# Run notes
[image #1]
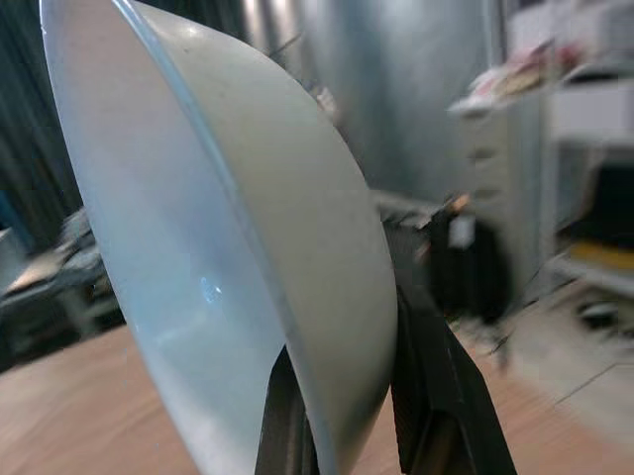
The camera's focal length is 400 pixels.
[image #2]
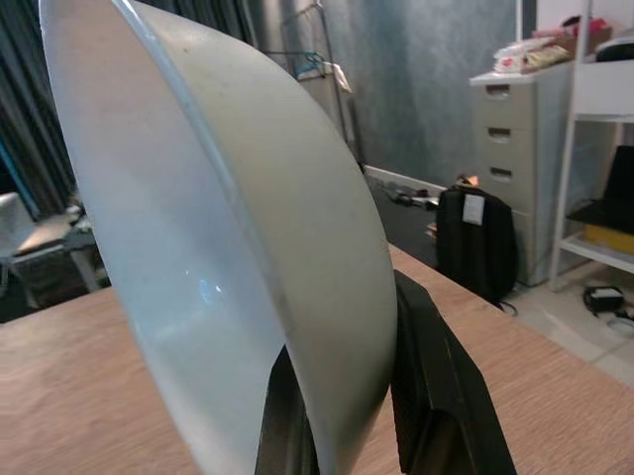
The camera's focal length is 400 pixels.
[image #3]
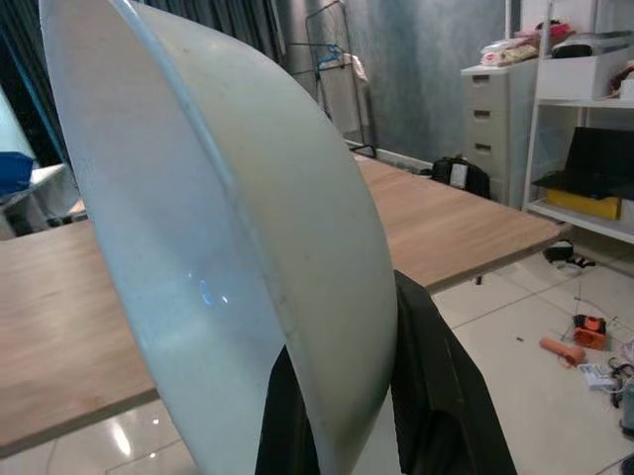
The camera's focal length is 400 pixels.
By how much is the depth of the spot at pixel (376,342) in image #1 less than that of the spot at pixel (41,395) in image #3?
0.248 metres
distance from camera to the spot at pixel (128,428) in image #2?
0.283 metres
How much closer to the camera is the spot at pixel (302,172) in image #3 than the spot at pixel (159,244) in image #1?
0.105 metres
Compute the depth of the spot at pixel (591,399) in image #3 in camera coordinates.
0.984 metres
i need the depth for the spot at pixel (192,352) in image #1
0.175 metres
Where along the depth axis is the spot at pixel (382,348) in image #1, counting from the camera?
0.069 metres
